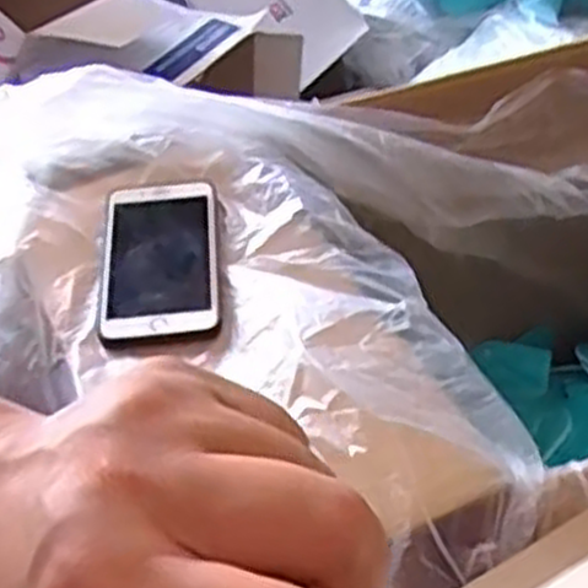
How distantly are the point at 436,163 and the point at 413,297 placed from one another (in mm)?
221

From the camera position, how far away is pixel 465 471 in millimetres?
528

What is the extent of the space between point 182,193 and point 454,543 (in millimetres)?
354

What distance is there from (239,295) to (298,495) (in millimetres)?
477

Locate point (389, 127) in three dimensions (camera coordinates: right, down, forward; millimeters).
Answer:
(86, -149, 882)

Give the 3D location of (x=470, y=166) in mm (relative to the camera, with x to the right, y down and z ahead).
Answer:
(155, -112, 858)

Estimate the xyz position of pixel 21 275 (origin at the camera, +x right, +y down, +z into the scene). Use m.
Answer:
(-0.182, -0.012, 0.668)

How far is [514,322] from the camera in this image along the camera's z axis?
1.193m

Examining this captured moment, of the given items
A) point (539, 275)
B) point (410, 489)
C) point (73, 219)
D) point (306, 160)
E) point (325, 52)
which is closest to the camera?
point (410, 489)

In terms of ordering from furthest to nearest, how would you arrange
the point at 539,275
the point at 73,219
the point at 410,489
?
the point at 539,275 → the point at 73,219 → the point at 410,489

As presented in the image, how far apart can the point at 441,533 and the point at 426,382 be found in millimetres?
108

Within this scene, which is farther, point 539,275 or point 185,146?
point 539,275

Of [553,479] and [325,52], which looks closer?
[553,479]

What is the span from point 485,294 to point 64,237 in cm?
53.9

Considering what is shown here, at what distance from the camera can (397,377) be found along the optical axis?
596mm

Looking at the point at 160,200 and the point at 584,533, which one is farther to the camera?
the point at 160,200

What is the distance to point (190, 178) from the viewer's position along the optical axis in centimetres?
77.0

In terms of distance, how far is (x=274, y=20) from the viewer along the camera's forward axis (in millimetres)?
1645

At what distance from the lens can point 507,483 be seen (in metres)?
0.542

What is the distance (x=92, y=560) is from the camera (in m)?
0.191

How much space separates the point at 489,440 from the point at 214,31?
0.933m

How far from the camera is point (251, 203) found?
743 mm

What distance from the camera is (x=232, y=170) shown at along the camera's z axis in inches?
30.10
